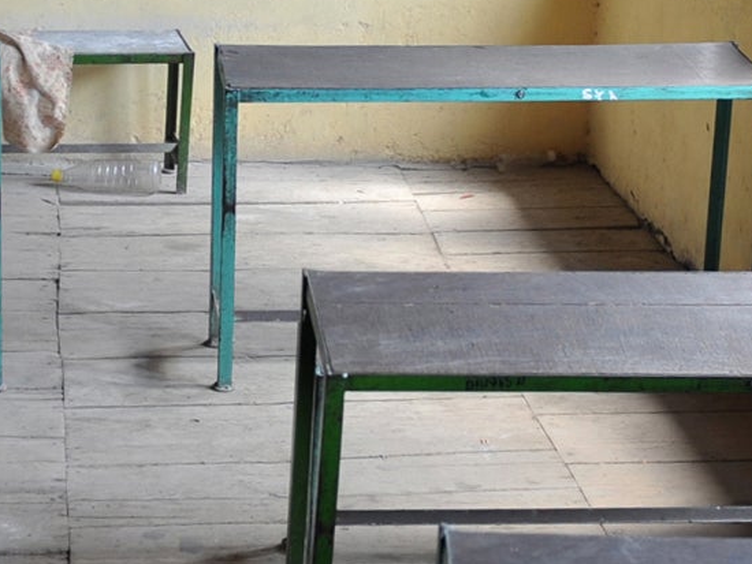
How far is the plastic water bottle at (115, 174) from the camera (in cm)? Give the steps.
Edges: (49, 176), (166, 176)
True span ~ 34.0 cm
Apparent span = 166 - 49 = 117 px
Focal length ~ 2000 px
Distance = focal length * true span / apparent span = 2000 * 34.0 / 117 = 581.2 cm
